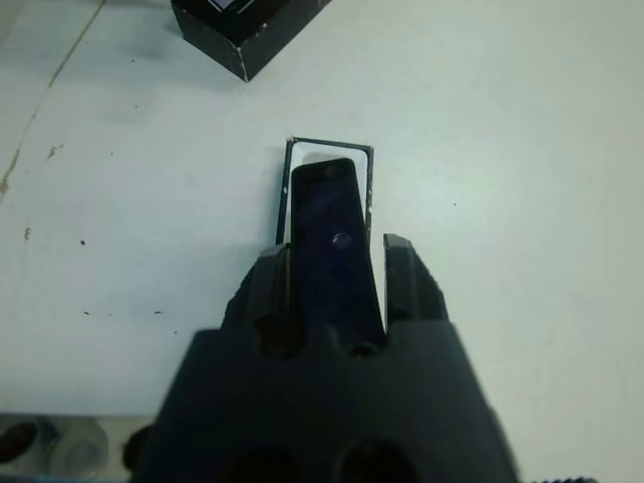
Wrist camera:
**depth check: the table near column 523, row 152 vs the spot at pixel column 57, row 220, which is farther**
table near column 523, row 152

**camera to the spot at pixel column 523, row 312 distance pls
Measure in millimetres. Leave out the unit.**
181

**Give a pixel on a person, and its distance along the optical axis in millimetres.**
Person not found.

